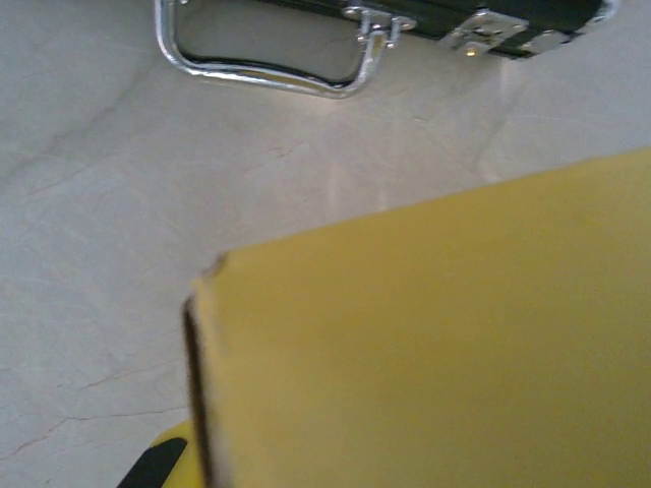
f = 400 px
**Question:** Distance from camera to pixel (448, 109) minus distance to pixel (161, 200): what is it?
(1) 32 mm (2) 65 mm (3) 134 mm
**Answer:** 1

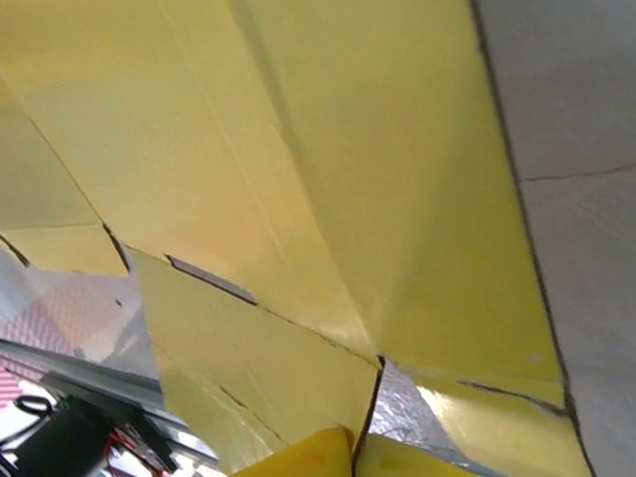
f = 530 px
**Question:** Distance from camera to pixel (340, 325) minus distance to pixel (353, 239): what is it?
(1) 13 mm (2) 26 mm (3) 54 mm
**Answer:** 2

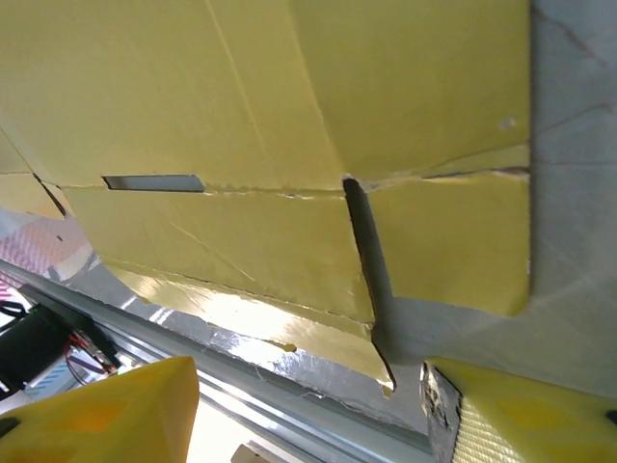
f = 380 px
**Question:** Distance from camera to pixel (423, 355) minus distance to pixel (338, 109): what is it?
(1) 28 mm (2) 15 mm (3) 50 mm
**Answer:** 1

